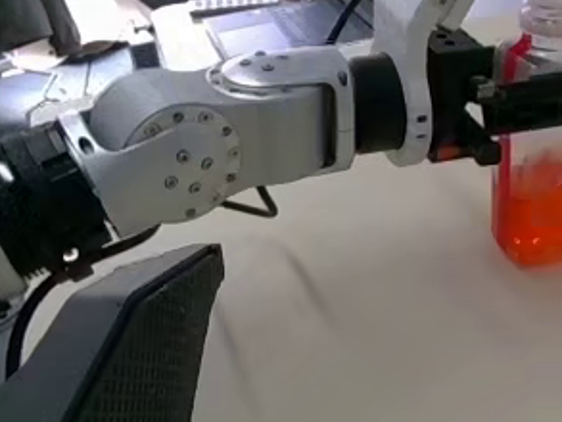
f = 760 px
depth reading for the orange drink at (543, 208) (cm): 40.3
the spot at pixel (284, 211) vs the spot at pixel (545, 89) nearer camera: spot at pixel (545, 89)
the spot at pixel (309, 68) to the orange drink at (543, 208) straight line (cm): 15.4
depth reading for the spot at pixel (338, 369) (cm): 37.5
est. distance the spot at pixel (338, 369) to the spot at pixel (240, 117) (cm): 13.3
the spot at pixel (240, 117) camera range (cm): 34.3
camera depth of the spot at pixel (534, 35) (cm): 35.5
